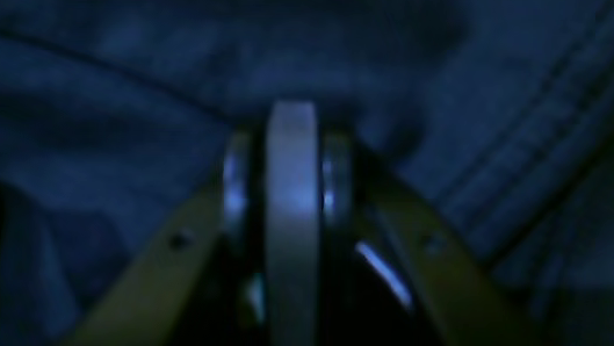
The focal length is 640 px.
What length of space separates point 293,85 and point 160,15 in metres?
0.031

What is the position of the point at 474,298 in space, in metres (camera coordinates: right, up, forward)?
(0.019, -0.015, 0.074)

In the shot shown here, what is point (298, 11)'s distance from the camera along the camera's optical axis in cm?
12.4

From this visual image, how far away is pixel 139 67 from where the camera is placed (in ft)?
0.419

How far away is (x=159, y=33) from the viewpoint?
0.418 ft

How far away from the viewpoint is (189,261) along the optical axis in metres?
0.081

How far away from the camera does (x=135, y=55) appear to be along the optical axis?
12.8 centimetres

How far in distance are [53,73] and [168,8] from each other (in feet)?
0.089

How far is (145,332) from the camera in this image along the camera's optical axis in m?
0.067

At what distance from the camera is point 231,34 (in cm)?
12.6

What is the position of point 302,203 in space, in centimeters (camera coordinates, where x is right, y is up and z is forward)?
(-0.1, -0.4, 9.2)

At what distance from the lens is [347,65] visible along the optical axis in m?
0.123

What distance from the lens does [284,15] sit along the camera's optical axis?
0.125 metres

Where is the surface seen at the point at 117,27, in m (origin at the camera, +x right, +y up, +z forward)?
(-0.038, 0.030, 0.129)
